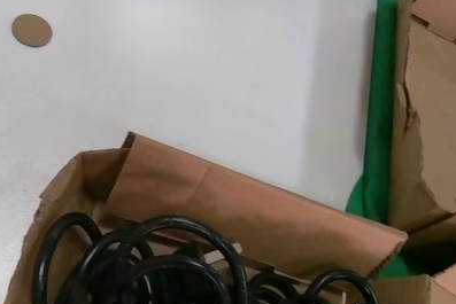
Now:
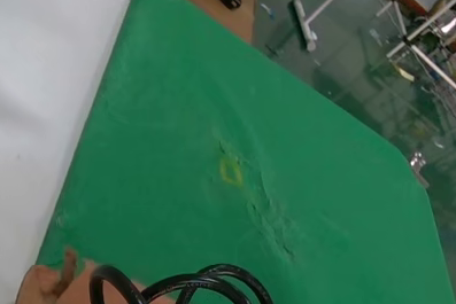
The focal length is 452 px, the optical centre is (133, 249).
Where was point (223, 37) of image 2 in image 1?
out of view
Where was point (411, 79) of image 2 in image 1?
out of view
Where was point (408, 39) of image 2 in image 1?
out of view
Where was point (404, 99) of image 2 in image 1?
out of view
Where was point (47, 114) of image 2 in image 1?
out of view
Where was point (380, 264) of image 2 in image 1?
out of view
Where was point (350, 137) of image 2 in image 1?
out of view
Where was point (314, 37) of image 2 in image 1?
out of view
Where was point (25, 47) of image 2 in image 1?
out of view
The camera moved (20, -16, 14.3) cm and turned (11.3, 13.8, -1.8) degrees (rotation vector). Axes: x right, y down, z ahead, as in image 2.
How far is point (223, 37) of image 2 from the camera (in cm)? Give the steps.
Same point in image 1: out of view, so can't triangulate
Depth ≈ 65.4 cm
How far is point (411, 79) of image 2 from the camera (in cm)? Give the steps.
Same point in image 1: out of view, so can't triangulate
Depth ≈ 370.2 cm
